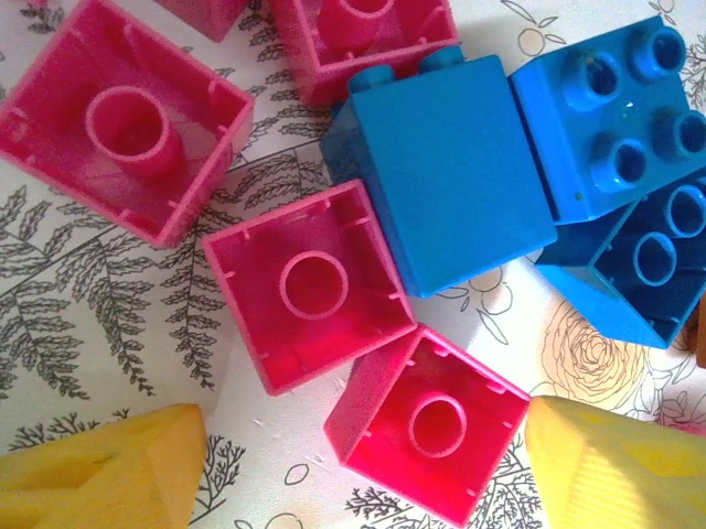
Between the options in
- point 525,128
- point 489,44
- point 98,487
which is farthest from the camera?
point 489,44

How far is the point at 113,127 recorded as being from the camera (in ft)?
0.260

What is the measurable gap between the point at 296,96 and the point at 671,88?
7.9 centimetres

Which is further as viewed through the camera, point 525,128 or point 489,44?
point 489,44

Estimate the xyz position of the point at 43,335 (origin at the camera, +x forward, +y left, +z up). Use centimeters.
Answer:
(8.9, 6.6, -1.5)

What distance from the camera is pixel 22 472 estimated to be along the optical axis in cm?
6.5

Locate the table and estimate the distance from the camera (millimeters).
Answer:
(99, 298), 92 millimeters

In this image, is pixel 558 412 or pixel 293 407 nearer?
pixel 558 412

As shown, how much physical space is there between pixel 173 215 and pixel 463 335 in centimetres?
7.8

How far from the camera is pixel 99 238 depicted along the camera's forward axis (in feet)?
0.301

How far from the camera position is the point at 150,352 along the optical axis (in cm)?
9.4

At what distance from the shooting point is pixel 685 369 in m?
0.134

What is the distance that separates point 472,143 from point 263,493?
9.0 cm

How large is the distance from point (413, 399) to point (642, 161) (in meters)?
0.063

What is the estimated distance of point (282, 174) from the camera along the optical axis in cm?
10.2

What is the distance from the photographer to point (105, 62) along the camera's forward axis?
82 mm

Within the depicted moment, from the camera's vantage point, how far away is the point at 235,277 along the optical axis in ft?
0.309

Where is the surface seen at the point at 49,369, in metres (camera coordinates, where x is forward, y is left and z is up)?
(0.089, 0.065, -0.022)
